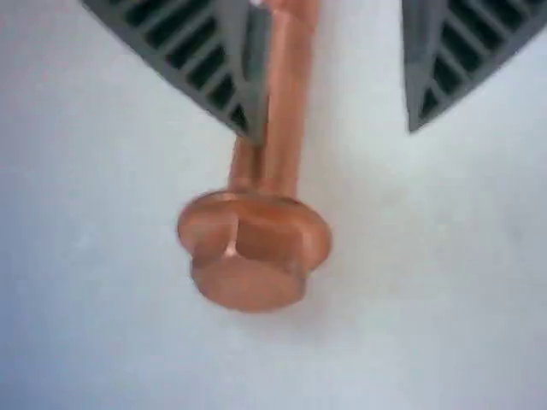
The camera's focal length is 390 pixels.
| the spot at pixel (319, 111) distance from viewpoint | 0.131 metres |
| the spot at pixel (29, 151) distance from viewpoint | 0.137 metres |
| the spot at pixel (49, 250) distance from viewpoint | 0.157 metres |
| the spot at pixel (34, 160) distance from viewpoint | 0.138 metres |
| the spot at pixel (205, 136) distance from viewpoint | 0.135 metres |
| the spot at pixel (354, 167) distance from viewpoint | 0.141 metres |
